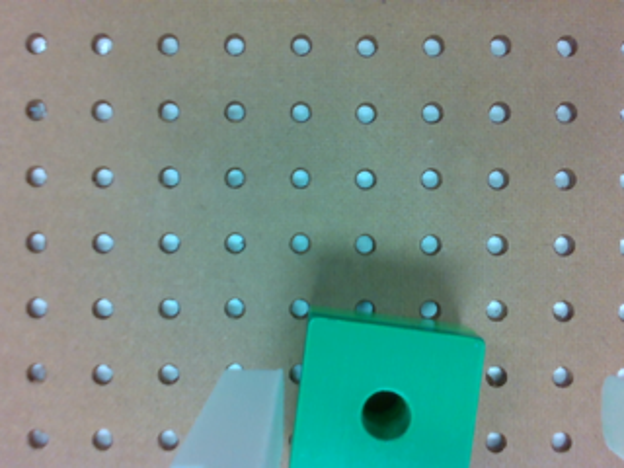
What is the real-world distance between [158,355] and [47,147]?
90 mm

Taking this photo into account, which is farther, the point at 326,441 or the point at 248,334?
the point at 248,334

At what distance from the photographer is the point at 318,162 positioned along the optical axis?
23.0 cm

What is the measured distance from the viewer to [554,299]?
0.231 meters

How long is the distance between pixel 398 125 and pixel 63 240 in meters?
0.136

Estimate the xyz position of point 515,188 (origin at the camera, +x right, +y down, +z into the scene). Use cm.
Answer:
(7.7, -1.7, 23.0)

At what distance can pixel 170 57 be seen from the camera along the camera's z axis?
0.751 ft

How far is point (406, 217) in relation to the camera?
0.230 meters

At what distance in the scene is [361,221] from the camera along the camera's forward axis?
0.755ft

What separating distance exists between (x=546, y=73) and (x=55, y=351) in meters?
0.216

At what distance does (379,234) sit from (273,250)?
41 mm

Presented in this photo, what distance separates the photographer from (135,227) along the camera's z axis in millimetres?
230

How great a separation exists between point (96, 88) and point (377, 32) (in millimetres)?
109

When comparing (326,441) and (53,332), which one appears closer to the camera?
(326,441)

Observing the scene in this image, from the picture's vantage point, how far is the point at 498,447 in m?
0.235

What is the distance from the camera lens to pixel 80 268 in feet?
0.756

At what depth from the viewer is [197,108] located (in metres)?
0.229

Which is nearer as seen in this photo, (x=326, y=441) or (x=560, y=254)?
(x=326, y=441)

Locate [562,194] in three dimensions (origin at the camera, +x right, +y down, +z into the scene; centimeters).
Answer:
(9.5, -1.5, 23.0)

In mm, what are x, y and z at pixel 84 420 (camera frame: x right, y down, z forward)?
(-88, 72, 232)

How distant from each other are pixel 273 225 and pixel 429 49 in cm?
9.0
